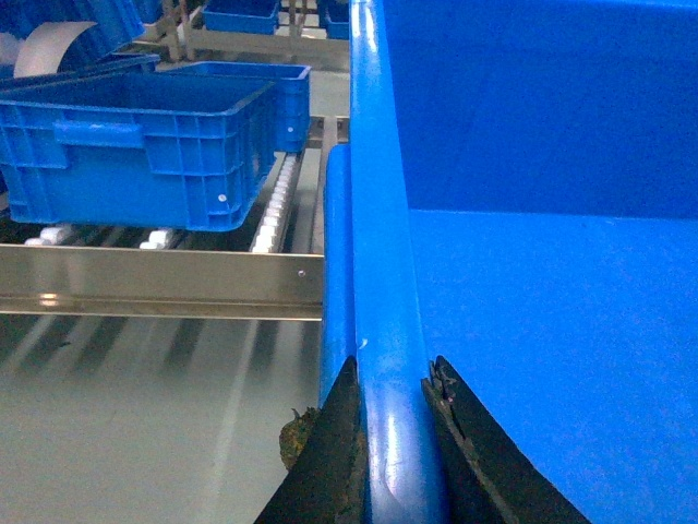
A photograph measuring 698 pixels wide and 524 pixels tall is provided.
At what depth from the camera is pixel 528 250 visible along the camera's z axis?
1.061 ft

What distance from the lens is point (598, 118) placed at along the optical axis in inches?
11.46

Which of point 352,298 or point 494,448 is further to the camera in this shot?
point 352,298

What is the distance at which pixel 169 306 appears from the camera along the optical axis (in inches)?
24.87

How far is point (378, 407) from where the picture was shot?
8.6 cm

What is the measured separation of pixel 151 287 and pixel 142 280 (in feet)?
0.054

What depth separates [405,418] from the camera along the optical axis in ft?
0.278

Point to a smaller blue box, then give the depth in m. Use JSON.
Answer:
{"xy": [142, 147], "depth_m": 0.535}

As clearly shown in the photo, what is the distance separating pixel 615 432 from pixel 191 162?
0.531 meters

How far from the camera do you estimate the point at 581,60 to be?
0.250 meters

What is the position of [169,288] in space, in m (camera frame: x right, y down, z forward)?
(-0.262, 0.025, 0.606)

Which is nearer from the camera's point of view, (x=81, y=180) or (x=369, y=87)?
(x=369, y=87)

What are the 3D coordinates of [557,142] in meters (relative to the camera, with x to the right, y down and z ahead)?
(0.139, -0.090, 0.306)

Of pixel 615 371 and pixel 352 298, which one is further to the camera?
pixel 615 371

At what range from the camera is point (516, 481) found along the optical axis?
65 mm

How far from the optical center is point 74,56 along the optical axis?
0.930 metres

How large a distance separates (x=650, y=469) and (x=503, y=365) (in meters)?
0.097

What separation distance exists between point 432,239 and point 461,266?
3.1cm
